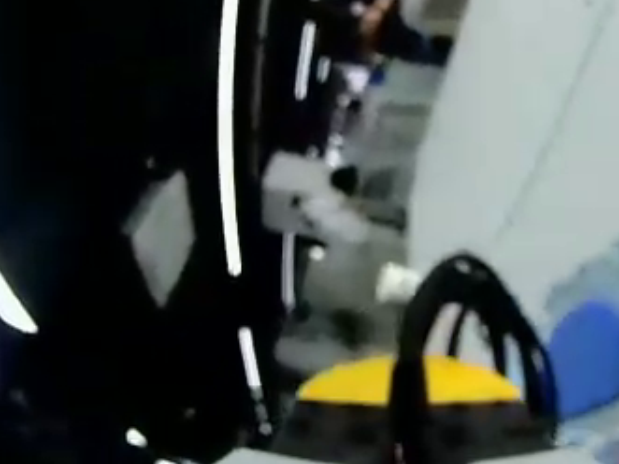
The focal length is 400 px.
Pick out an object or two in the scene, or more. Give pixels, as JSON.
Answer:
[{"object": "cable", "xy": [431, 296]}]

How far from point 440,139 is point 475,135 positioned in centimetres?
28.5

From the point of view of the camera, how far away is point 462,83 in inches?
27.26

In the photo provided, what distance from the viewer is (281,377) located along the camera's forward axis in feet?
16.891

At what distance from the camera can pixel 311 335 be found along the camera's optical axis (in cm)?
518.5

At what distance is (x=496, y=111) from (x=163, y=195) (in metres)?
3.024

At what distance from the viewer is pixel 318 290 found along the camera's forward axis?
16.824 ft

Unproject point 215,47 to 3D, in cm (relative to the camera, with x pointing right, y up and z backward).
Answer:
(-101.5, 177.9, -361.6)

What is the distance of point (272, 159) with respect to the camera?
523.0 cm

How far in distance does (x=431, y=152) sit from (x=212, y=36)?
3.433 m

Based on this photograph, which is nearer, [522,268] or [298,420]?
[298,420]

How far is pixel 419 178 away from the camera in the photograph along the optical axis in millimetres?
1010

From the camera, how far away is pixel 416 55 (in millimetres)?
1995

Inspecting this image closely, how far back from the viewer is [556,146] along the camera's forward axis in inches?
11.67

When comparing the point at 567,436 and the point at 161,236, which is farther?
the point at 161,236

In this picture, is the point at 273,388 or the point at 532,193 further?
the point at 273,388

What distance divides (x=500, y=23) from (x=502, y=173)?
265 mm

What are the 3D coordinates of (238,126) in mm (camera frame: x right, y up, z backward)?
(-937, 1303, -4892)
